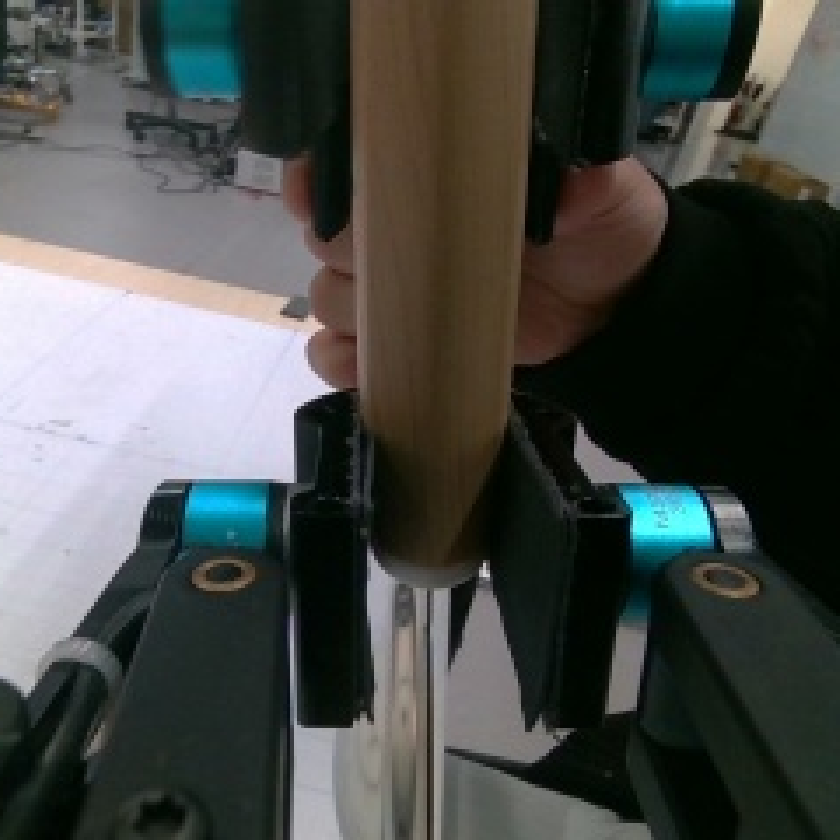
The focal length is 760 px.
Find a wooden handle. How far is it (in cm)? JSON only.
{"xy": [442, 50], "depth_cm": 7.6}
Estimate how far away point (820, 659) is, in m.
0.060
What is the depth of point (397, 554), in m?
0.094
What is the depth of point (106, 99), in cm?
431.7
